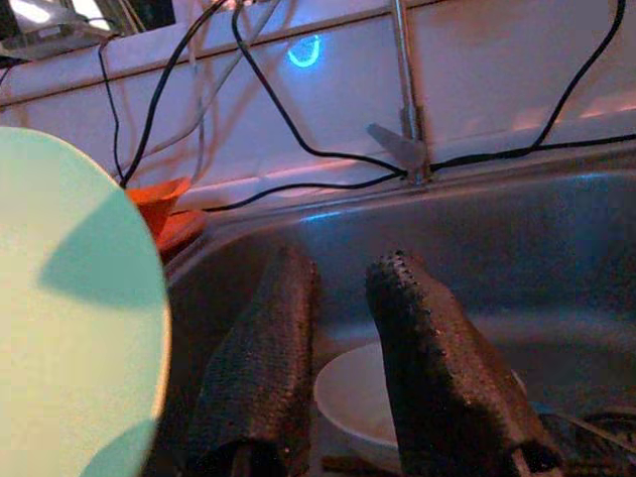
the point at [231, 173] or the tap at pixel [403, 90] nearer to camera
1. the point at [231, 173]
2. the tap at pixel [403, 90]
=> 2.
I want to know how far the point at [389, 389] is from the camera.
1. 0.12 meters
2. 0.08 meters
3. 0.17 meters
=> 2.
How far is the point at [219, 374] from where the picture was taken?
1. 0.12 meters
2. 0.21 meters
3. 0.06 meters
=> 3.
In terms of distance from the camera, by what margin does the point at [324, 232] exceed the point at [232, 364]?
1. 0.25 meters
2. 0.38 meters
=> 2.
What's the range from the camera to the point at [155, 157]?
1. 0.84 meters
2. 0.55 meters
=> 2.
